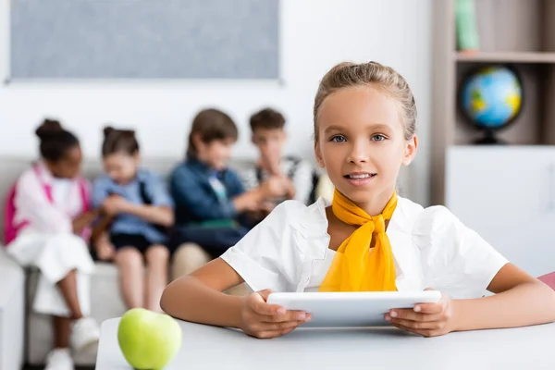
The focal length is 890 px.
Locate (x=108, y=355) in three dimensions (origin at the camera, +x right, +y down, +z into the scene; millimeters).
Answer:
(-221, 223, 1159)

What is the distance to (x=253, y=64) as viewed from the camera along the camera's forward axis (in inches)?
160

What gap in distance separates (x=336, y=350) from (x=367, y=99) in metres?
0.46

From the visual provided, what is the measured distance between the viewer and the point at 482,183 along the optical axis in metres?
3.80

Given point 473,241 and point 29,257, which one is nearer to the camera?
point 473,241

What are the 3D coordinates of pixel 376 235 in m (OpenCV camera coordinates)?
(0.16, 0.08, 1.48)

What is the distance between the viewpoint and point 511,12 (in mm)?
4125

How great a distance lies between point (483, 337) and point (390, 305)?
0.60 feet

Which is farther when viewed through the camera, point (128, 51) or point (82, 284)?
point (128, 51)

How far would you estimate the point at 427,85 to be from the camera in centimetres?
415

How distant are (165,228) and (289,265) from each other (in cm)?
216

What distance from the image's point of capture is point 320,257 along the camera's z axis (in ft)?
4.87

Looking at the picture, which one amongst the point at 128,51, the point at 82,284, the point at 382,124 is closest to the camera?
the point at 382,124

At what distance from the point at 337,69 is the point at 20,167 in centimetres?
241

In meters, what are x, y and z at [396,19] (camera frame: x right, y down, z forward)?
(0.55, -0.77, 4.12)

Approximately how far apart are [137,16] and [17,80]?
0.61m

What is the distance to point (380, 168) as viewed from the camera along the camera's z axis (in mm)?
1429

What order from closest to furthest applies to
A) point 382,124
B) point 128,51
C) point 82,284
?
point 382,124
point 82,284
point 128,51

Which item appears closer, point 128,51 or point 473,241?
point 473,241

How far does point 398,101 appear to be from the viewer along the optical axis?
4.93ft

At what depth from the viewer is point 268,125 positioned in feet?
12.0

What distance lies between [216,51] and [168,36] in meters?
0.23

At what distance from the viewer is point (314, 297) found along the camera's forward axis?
3.68 feet
